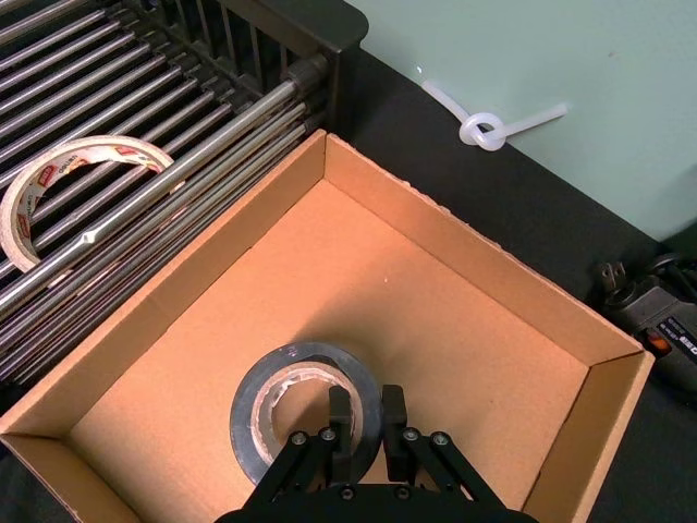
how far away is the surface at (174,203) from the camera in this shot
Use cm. 18.2
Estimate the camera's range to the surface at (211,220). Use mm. 210
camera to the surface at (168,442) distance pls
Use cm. 19.8
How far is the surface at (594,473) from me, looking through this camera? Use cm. 16.5
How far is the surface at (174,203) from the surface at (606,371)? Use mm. 214
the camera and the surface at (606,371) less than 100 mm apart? No
